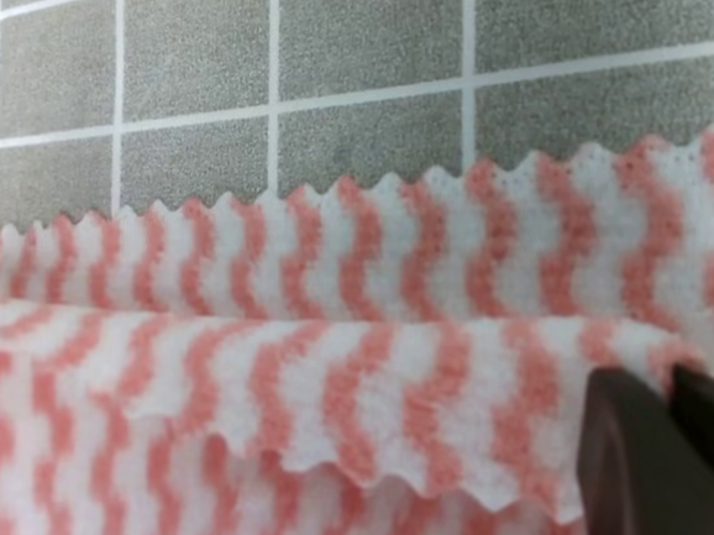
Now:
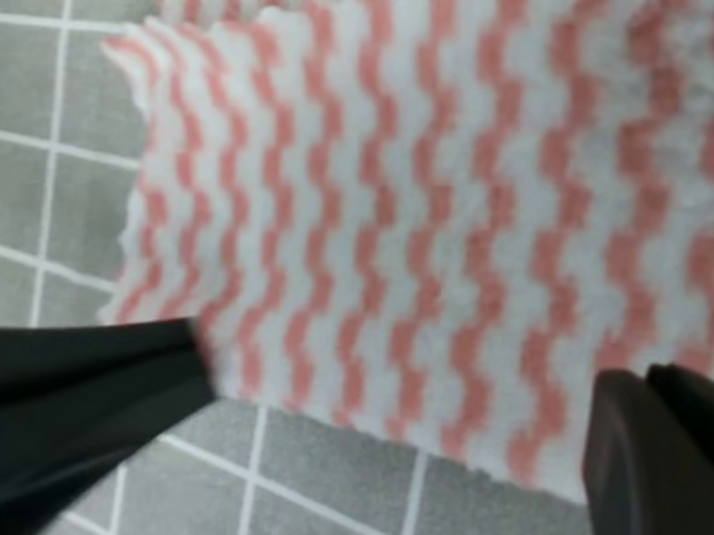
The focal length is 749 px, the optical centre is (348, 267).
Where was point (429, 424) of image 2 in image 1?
out of view
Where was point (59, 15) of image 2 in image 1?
out of view
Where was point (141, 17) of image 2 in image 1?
out of view
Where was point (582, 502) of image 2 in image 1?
out of view
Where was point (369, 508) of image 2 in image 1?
out of view
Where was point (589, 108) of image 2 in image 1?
[357, 295]
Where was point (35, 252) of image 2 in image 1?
out of view
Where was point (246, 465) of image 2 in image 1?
out of view
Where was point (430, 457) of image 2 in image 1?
out of view
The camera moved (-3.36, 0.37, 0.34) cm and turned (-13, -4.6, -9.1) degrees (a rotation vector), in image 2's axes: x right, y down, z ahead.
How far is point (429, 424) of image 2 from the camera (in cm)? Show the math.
In image 1: out of view, so can't triangulate
Depth by eye ≈ 17.9 cm
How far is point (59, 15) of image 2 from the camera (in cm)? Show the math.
In image 1: out of view, so can't triangulate
Depth by eye ≈ 23.6 cm
